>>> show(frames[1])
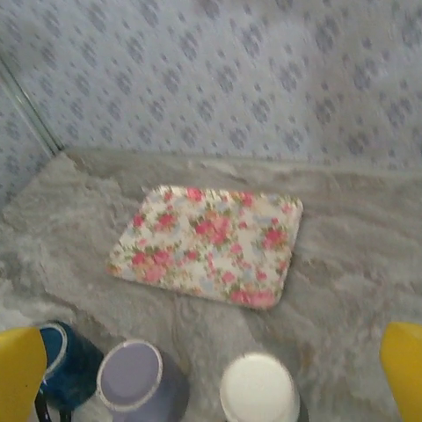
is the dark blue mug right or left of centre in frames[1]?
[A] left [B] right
A
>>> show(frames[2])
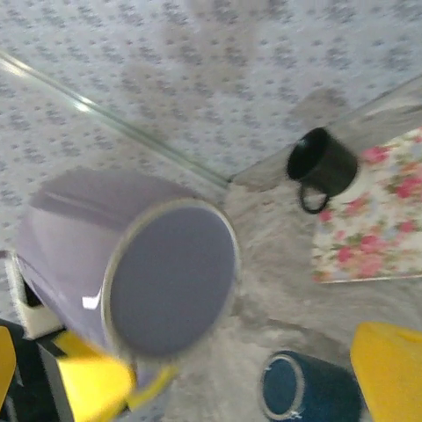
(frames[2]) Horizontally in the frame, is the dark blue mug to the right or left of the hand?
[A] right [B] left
A
